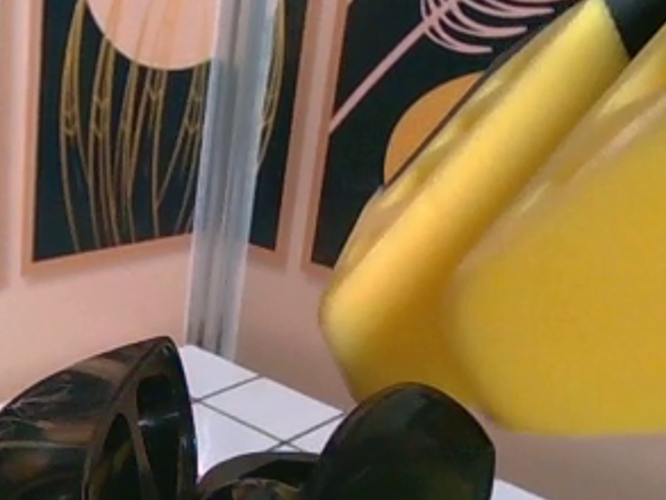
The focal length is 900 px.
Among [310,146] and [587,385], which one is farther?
[310,146]

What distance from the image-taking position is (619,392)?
76mm

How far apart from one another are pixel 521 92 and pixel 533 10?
0.671 meters

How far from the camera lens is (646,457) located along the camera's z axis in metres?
0.740

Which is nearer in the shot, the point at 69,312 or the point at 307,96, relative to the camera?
the point at 69,312

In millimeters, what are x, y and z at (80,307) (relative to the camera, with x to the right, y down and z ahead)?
(-231, 53, 806)

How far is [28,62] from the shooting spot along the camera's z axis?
2.290 feet

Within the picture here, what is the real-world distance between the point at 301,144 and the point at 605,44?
30.13 inches

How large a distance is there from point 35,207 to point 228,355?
0.980ft

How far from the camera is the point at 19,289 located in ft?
2.427

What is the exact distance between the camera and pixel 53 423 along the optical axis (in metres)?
0.086

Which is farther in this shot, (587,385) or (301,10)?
(301,10)

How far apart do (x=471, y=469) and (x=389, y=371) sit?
2.4cm

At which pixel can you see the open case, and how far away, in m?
(92, 492), 0.080 m

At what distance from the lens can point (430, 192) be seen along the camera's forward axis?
0.366ft

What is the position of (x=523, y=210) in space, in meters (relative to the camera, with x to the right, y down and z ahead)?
(0.016, -0.003, 0.080)

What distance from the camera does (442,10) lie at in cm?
79.4

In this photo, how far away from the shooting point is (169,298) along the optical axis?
0.913m

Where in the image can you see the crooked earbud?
(408, 457)
